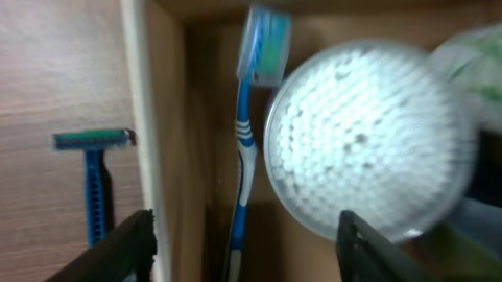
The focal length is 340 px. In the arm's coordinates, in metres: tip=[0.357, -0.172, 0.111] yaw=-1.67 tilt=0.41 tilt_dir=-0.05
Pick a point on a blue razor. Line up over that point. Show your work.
Blue razor: at (96, 191)
Where the gripper would land: (249, 158)
Offset right in the image ≈ -0.100 m
Offset up in the image ≈ -0.027 m
Image right, in the arm's axes = (cos(yaw), sin(yaw)) = (cos(-1.67), sin(-1.67)) = (-0.099, -0.995)
Image up, in the arm's axes = (-sin(yaw), cos(yaw)) = (0.995, -0.099)
Move = offset right · image right + offset up · image up = -0.100 · (-0.099, -0.995) + (-0.027) · (0.995, -0.099) = (-0.017, 0.102) m
Goal = tip + move = (0.357, -0.172) + (-0.017, 0.102) = (0.340, -0.070) m
Length of the move = √((-0.017)² + 0.102²) = 0.103 m
Lined up already (within 0.02 m)? 0.103 ≥ 0.02, so no
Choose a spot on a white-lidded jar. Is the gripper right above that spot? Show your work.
White-lidded jar: at (367, 139)
Where the gripper would land: (249, 158)
Offset right in the image ≈ 0.047 m
Offset up in the image ≈ 0.020 m
Image right, in the arm's axes = (cos(yaw), sin(yaw)) = (cos(-1.67), sin(-1.67)) = (-0.099, -0.995)
Image up, in the arm's axes = (-sin(yaw), cos(yaw)) = (0.995, -0.099)
Move = offset right · image right + offset up · image up = 0.047 · (-0.099, -0.995) + 0.020 · (0.995, -0.099) = (0.015, -0.049) m
Goal = tip + move = (0.357, -0.172) + (0.015, -0.049) = (0.372, -0.221) m
Length of the move = √(0.015² + (-0.049)²) = 0.051 m
Lined up (within 0.02 m)? 0.051 ≥ 0.02, so no
